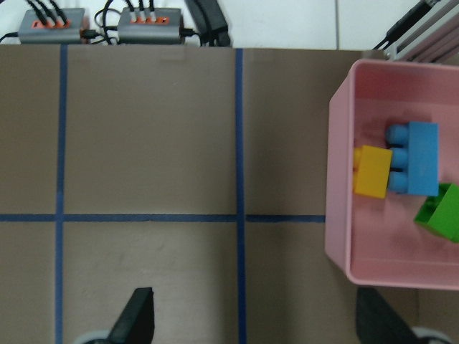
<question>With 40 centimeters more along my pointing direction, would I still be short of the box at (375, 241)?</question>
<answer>No</answer>
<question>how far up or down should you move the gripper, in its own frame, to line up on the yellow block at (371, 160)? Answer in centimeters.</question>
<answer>4.4 centimeters up</answer>
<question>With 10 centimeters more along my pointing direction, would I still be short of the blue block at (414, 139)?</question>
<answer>Yes</answer>
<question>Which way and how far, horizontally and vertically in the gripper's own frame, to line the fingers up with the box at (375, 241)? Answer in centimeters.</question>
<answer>17.8 centimeters right, then 6.6 centimeters down</answer>
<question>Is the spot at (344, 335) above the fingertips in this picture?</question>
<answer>No</answer>
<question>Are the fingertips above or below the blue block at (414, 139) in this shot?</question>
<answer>Below</answer>
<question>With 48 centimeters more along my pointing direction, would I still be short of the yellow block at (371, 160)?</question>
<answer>No</answer>
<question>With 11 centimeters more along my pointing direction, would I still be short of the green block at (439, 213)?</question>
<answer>Yes</answer>
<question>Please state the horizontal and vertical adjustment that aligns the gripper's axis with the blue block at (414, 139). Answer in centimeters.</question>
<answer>21.8 centimeters right, then 7.0 centimeters up</answer>
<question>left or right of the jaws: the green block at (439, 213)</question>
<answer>Right</answer>
